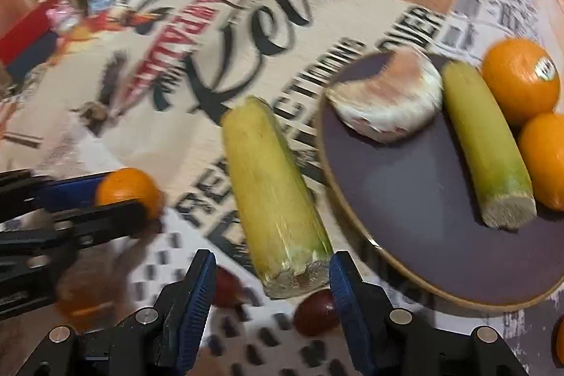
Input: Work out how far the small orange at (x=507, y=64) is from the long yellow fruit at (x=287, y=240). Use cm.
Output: 18.4 cm
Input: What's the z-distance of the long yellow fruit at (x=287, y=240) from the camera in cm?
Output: 12.2 cm
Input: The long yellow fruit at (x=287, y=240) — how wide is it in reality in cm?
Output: 3.3 cm
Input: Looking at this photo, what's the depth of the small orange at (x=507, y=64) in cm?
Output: 14.2 cm
